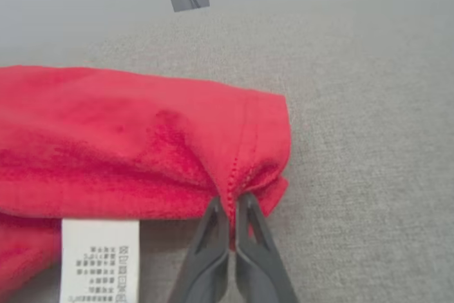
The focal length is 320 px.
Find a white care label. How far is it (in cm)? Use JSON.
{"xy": [100, 241], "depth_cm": 10.9}
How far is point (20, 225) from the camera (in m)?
0.121
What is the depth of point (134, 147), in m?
0.120
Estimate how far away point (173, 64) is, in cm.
22.8
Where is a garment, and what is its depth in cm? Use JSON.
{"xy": [6, 149], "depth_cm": 11.9}
